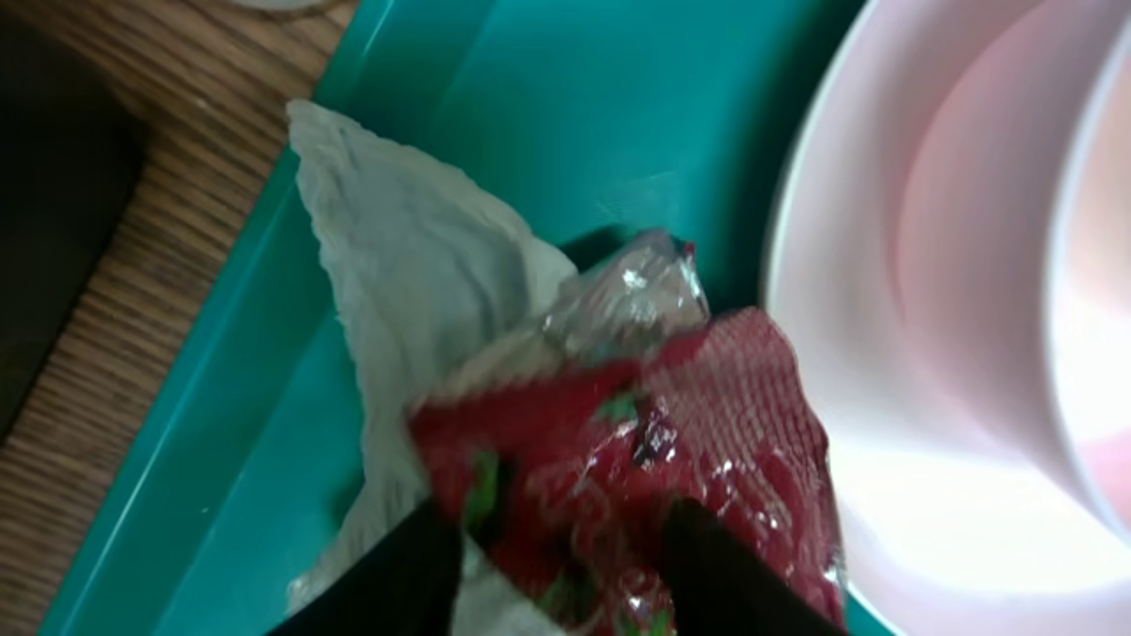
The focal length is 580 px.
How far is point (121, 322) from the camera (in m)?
0.111
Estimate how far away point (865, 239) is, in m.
0.117
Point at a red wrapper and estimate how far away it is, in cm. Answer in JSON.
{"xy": [568, 453], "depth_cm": 8.1}
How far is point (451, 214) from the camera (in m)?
0.095
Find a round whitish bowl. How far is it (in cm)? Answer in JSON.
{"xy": [925, 272], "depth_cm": 11.8}
